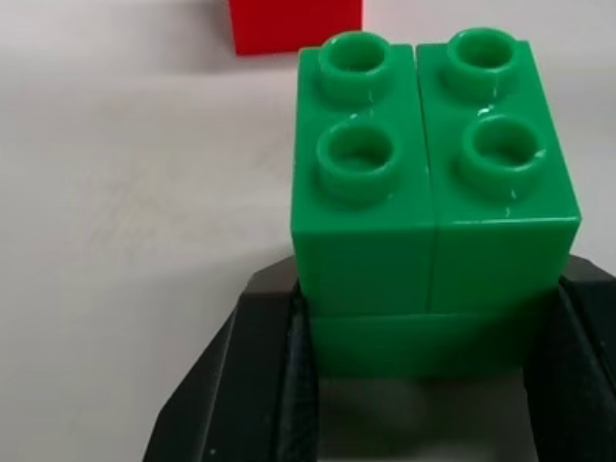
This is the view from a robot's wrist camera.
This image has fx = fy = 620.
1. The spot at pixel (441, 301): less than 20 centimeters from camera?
yes
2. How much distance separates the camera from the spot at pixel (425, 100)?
8.5 centimeters or so.
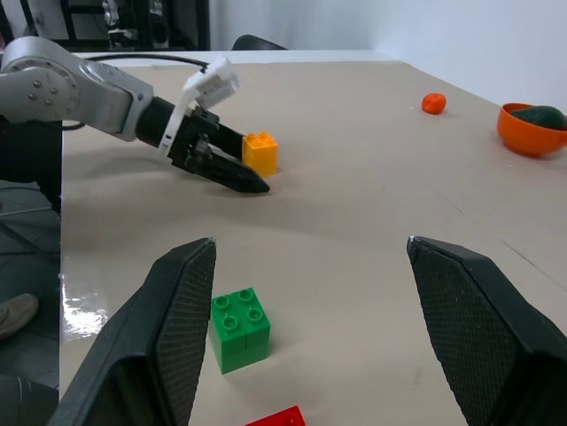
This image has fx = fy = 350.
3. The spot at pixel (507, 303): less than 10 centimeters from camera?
yes
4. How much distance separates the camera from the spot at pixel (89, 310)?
24.0 centimeters or so.
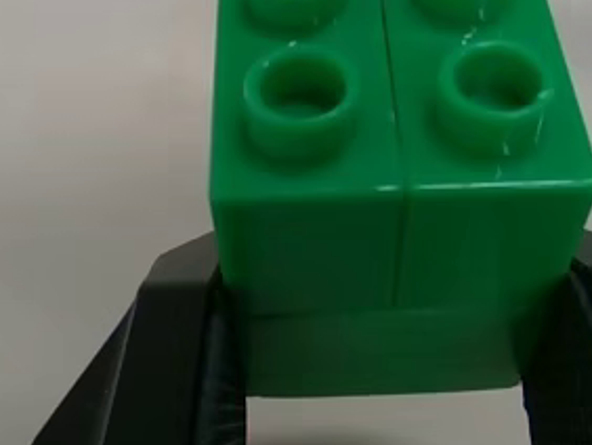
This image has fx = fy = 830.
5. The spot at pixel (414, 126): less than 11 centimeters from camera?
yes
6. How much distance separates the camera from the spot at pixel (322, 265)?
7.8 centimeters or so.
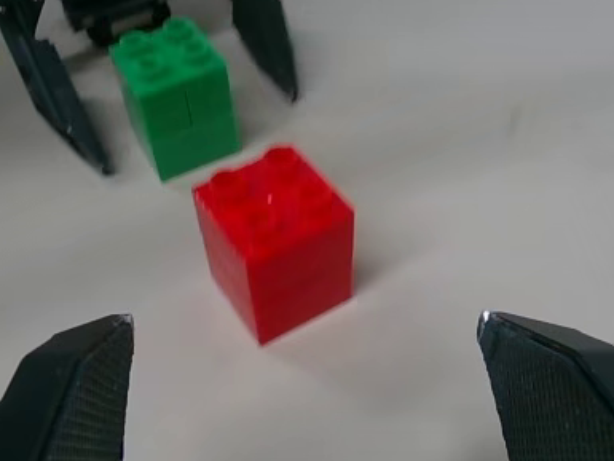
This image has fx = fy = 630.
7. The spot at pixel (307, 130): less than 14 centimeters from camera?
no
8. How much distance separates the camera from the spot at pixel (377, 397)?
15.5 centimeters or so.
